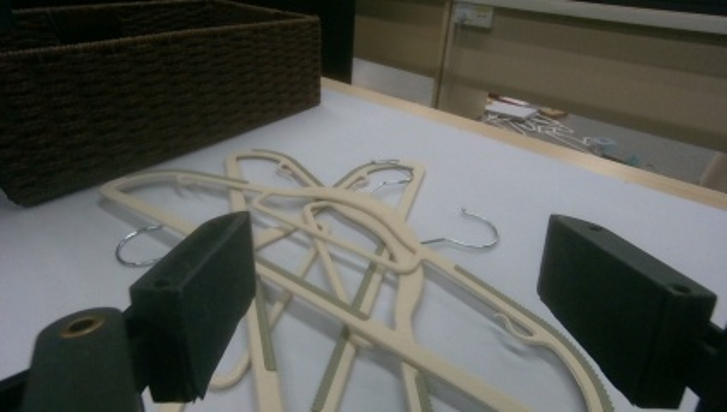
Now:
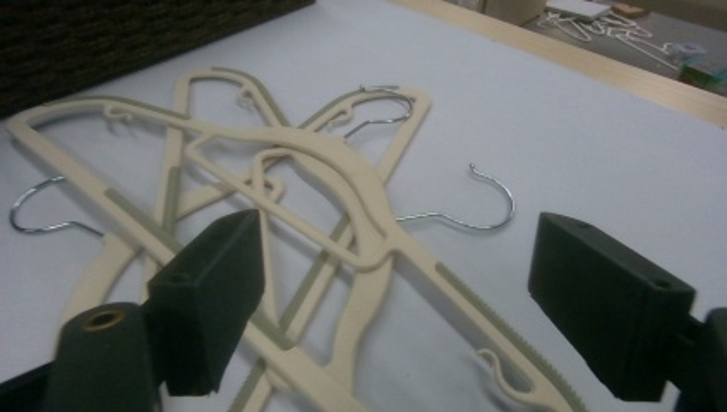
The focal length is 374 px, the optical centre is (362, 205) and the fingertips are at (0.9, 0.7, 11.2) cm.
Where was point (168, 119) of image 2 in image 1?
[231, 184]
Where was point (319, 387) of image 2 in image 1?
[393, 340]
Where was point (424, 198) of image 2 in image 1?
[433, 230]
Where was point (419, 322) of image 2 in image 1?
[449, 304]
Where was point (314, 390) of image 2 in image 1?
[390, 343]
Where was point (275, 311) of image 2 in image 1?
[347, 300]
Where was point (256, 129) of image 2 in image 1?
[301, 189]
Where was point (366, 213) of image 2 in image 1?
[397, 239]
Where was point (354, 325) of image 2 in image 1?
[406, 306]
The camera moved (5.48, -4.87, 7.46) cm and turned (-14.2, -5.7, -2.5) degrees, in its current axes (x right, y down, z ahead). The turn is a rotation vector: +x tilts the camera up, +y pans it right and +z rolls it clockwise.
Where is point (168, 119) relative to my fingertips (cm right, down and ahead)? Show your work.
Match in image 1: (231, 184)
Lens distortion: small
Corrected for the turn = (231, 184) rotated by (14.2, 5.7, 2.5) degrees = (270, 85)
Shift in x = 270 - 168 = 102 px
Pixels from centre = 270 - 362 = -92 px
Depth = (focal length * move right - pixels from centre * move ahead) / shift = (374 * 5.48 - (-92) * 7.46) / 102 = (2049.52 - (-686.32)) / 102 = 2735.84 / 102 = 26.8 cm
Right of the camera ≈ -14.0 cm
Down from the camera ≈ -6.3 cm
Offset = (right, down, depth) - fingertips = (-14.0, -6.3, 26.8) - (0.9, 0.7, 11.2) = (-14.9, -7.0, 15.6) cm
Between the fingers? no
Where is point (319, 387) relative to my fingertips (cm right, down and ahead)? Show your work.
Match in image 1: (393, 340)
Lens distortion: small
Corrected for the turn = (393, 340) rotated by (14.2, 5.7, 2.5) degrees = (425, 245)
Shift in y = 245 - 387 = -142 px
Pixels from centre = 245 - 205 = 40 px
Depth = (focal length * move down - pixels from centre * move ahead) / shift = (374 * (-4.87) - 40 * 7.46) / (-142) = (-1821.38 - 298.4) / (-142) = -2119.78 / (-142) = 14.9 cm
Right of the camera = (x - centre x) * depth / focal length = (319 - 362) * 14.9 / 374 = -1.7 cm
Down from the camera = (y - centre y) * depth / focal length = (387 - 205) * 14.9 / 374 = 7.3 cm
Offset = (right, down, depth) - fingertips = (-1.7, 7.3, 14.9) - (0.9, 0.7, 11.2) = (-2.6, 6.6, 3.7) cm
Between the fingers? no
